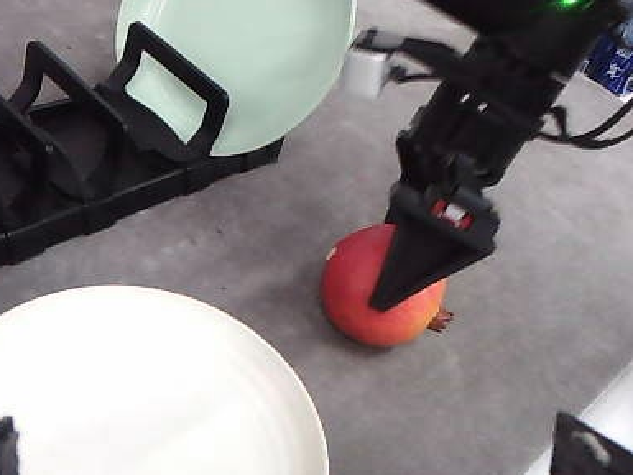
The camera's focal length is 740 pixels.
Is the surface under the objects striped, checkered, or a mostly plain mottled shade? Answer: Mostly plain and mottled
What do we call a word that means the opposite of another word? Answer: A word with the opposite meaning is called an antonym.
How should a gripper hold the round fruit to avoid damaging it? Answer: Gently but securely around its sides
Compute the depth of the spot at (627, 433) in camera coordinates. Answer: 51.6 cm.
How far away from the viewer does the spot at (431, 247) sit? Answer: I'd say 42.9 cm.
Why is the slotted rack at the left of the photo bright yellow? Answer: The slotted rack isn't yellow; it is black.
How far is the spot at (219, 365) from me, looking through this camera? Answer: Somewhere near 43.7 cm.
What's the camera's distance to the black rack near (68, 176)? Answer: Around 47.5 cm.
